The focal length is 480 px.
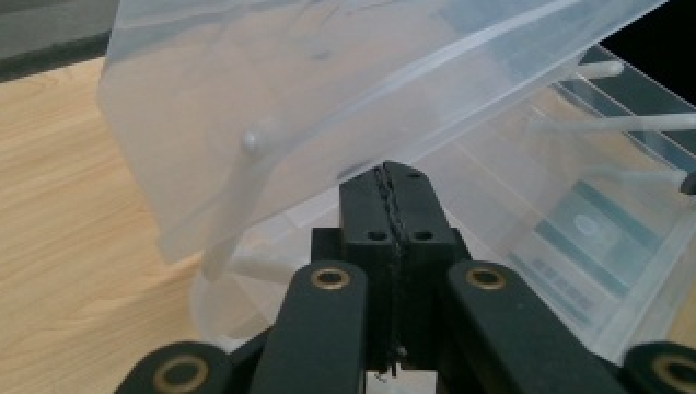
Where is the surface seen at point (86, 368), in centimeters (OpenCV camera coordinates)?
(-15.5, 10.2, 27.9)

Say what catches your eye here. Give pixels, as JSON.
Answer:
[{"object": "lid", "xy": [360, 53]}]

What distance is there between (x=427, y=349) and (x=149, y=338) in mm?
263

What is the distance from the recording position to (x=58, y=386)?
270 mm

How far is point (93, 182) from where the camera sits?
358 millimetres

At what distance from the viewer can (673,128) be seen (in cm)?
31.2

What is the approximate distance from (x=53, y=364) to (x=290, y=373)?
28.7 centimetres

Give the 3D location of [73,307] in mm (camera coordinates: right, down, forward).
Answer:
(-175, 70, 298)

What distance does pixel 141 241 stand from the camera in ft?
1.112

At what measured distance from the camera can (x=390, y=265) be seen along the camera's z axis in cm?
8.3

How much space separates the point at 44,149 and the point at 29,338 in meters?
0.157

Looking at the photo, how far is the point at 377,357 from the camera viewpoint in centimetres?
8.6

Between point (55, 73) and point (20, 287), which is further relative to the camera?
point (55, 73)

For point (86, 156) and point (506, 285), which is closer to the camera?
point (506, 285)

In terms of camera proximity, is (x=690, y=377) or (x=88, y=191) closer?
(x=690, y=377)

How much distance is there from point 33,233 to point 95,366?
109 mm

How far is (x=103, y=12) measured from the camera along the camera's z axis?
138.4 centimetres

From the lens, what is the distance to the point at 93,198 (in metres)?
0.350
